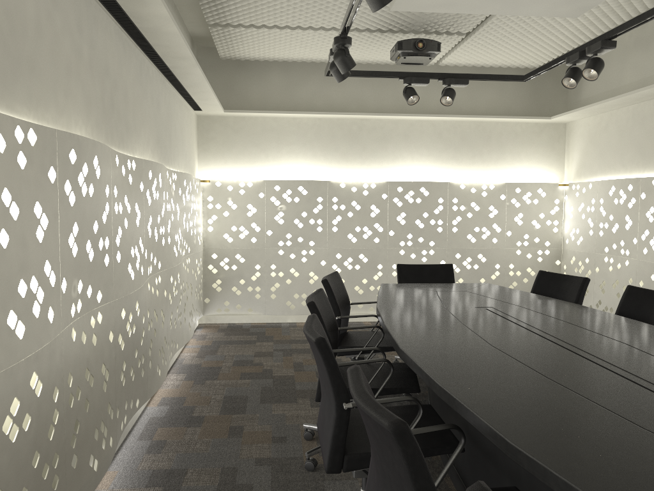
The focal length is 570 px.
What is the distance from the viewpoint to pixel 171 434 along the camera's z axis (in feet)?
9.50

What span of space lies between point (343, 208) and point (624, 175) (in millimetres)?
2512

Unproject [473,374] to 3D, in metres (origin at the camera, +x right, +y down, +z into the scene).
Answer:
(0.45, 0.40, 1.75)

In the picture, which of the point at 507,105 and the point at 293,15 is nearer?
the point at 293,15

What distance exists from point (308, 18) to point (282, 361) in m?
2.50

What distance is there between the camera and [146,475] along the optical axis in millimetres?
2452

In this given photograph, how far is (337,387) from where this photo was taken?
5.92 ft

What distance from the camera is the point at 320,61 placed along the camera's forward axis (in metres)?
5.23

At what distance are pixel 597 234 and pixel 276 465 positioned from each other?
12.6ft

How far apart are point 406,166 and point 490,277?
4.57ft

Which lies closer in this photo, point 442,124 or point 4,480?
point 4,480

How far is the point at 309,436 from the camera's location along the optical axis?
2822mm

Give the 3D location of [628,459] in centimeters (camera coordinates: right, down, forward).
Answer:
(62, 44, 117)

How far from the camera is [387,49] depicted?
4801 millimetres

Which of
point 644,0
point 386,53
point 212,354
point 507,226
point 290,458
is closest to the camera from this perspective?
point 290,458

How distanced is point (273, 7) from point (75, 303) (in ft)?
8.61

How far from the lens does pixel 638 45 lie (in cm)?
463

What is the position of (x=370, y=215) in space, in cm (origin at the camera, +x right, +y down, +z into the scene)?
(42, -29, 552)

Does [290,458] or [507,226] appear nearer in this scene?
[290,458]

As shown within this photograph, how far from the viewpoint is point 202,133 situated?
546 centimetres

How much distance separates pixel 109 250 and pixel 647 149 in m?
4.14

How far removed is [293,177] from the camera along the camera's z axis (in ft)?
18.3

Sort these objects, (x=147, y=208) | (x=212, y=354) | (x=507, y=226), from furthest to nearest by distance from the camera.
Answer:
(x=507, y=226)
(x=212, y=354)
(x=147, y=208)
